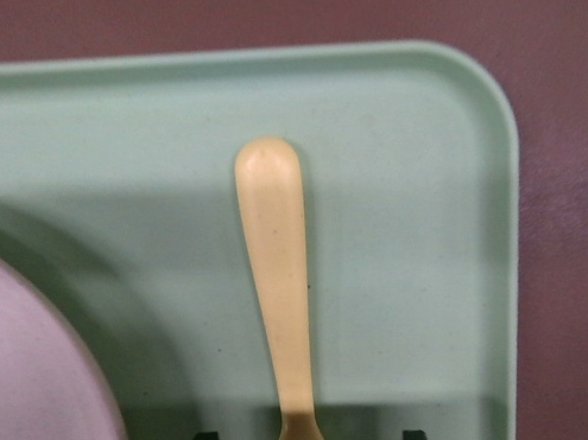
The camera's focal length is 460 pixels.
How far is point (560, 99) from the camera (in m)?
0.16
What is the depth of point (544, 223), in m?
0.16
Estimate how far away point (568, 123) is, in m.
0.16
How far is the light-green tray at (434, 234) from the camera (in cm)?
16.3
